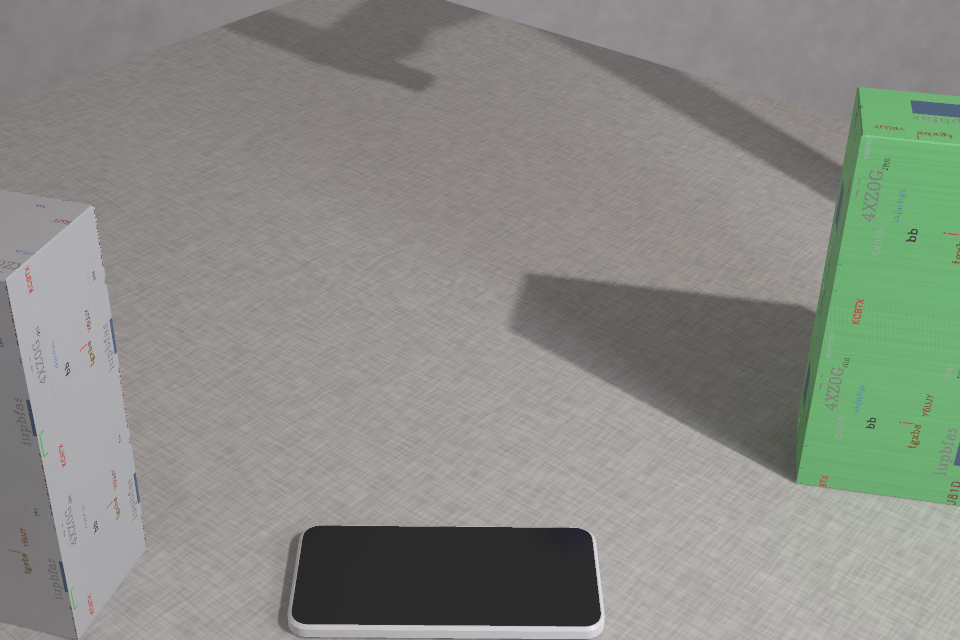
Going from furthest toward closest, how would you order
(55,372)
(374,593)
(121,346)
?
(121,346)
(374,593)
(55,372)

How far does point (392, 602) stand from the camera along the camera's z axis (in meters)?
0.658

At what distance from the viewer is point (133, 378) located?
0.825 metres

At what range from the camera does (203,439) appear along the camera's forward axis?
2.546ft

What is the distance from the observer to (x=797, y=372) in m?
0.844

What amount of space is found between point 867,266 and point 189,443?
386 mm

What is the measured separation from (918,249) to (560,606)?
0.812 ft

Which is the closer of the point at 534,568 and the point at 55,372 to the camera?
the point at 55,372

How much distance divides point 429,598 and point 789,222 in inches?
18.91

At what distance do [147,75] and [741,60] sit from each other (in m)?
2.059

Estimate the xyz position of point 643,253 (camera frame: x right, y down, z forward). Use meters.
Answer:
(0.117, -0.048, 0.966)

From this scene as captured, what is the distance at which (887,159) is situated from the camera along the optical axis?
0.641 meters

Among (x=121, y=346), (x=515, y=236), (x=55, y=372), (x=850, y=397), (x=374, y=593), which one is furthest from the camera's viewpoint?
(x=515, y=236)

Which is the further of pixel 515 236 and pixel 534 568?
pixel 515 236

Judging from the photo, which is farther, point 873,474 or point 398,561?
point 873,474

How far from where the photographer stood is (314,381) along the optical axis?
2.710 ft

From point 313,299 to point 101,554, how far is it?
0.293 metres

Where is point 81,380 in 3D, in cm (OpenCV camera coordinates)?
(-17.9, 2.7, 60.5)

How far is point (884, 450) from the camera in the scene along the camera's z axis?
2.390ft

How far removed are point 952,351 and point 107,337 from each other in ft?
1.371

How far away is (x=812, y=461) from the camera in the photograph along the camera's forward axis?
742 millimetres

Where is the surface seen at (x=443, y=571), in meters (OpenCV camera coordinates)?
(-0.018, 0.126, 0.677)

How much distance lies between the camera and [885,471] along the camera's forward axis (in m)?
0.736
